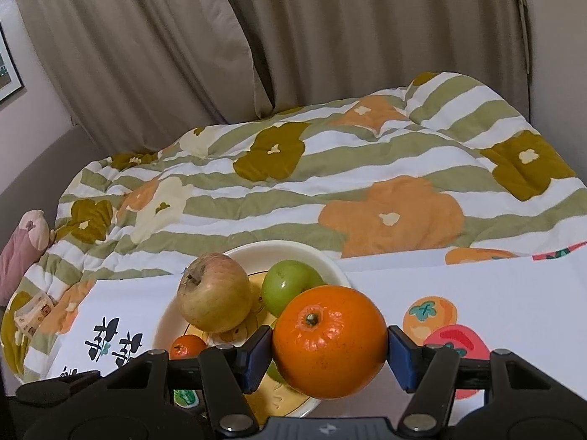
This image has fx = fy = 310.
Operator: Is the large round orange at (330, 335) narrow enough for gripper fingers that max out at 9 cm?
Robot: Yes.
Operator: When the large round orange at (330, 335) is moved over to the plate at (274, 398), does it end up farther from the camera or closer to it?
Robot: Farther.
